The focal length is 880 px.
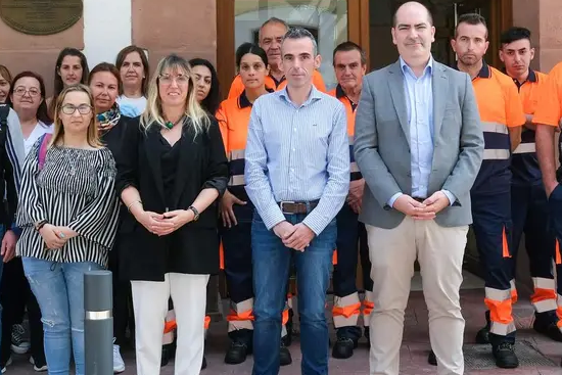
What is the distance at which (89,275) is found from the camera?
3.16 meters

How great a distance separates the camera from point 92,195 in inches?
174

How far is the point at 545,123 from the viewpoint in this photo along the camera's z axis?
17.3 ft

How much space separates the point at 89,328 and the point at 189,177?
132 centimetres

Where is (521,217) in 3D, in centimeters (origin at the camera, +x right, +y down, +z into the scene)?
(157, 19, 579)

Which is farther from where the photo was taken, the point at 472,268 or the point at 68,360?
the point at 472,268

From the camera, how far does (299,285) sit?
4432mm

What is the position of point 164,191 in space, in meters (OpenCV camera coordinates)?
(-0.58, 0.02, 4.33)

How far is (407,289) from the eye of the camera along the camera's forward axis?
4443mm

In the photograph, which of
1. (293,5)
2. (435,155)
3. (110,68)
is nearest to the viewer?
(435,155)

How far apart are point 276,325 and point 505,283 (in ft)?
5.41

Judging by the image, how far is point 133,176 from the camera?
4396mm

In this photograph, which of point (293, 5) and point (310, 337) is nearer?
point (310, 337)

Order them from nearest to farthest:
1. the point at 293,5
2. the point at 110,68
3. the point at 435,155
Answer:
the point at 435,155, the point at 110,68, the point at 293,5

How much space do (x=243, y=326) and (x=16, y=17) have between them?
2.60 m

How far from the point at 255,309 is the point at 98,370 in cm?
138

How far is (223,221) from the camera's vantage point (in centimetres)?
546

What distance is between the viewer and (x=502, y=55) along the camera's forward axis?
19.6 ft

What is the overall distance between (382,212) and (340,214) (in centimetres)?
112

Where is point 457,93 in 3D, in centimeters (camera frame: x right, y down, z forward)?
(87, -47, 437)

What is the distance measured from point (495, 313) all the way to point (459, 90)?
5.43ft

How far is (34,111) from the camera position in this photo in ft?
18.0
